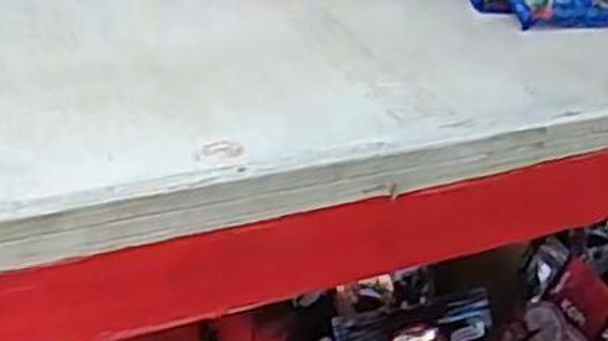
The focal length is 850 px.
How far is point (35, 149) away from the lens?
33.1 centimetres

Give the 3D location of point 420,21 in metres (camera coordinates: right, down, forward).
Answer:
(0.068, -0.088, 0.497)

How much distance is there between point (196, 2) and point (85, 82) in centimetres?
12.1

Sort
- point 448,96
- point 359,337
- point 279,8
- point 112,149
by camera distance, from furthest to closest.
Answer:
1. point 359,337
2. point 279,8
3. point 448,96
4. point 112,149

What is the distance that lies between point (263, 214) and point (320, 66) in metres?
0.127

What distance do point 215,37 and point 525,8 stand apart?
0.623 feet

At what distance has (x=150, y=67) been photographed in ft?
1.324

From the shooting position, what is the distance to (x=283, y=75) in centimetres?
41.6

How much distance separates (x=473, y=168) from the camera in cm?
37.1

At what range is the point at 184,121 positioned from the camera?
0.365m

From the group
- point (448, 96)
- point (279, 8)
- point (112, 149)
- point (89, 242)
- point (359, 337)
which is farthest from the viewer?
point (359, 337)

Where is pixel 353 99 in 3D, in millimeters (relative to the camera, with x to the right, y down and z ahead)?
(24, -34, 406)

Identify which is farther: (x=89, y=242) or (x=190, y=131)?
(x=190, y=131)

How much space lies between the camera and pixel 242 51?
431mm

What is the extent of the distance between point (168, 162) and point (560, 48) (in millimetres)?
258

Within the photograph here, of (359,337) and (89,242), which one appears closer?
(89,242)

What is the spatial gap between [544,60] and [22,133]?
282 mm

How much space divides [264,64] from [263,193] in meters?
0.117

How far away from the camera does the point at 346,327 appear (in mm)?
578

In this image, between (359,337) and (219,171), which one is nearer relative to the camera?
(219,171)

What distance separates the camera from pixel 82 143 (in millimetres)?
340

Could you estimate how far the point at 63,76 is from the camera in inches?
15.15

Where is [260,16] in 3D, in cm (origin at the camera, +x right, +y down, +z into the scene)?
(-2.5, -8.7, 47.4)
